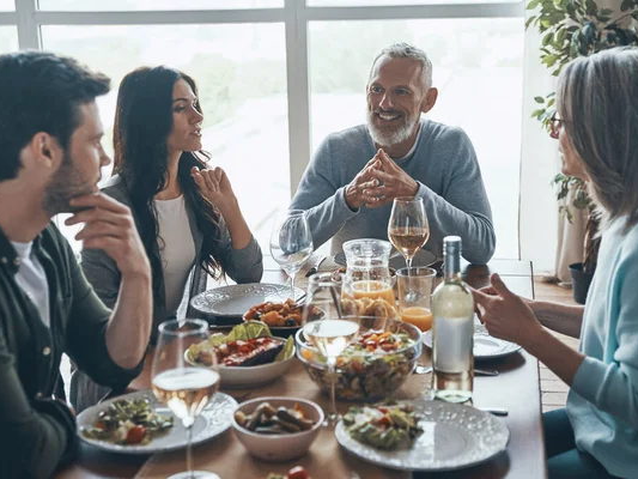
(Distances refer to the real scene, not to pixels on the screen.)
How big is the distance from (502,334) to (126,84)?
4.47 ft

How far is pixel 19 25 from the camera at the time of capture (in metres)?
4.87

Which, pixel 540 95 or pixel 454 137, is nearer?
pixel 454 137

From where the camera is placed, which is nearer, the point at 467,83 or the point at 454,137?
the point at 454,137

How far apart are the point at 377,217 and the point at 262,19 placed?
2232mm

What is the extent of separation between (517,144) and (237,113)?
1618mm

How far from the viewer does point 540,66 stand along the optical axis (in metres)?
4.31

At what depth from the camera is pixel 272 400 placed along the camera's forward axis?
1.29m

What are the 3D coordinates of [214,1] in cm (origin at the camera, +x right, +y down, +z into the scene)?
(-58, -133, 466)

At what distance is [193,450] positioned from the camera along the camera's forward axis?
1231 mm

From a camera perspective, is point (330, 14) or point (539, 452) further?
point (330, 14)

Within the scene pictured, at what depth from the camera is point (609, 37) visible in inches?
146

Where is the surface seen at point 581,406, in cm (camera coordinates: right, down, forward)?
(50, 32, 159)

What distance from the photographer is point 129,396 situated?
4.51ft

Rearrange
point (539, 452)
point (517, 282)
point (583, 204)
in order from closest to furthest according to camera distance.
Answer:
1. point (539, 452)
2. point (517, 282)
3. point (583, 204)

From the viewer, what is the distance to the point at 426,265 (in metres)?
2.30

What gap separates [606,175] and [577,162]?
106 mm

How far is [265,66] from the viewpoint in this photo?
15.5ft

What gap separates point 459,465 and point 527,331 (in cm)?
39

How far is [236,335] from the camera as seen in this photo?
1640 millimetres

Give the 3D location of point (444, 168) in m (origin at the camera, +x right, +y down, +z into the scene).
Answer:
(0.42, -0.24, 2.77)

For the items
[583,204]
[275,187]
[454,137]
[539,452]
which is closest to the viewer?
[539,452]

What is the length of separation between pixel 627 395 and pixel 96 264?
1258 mm
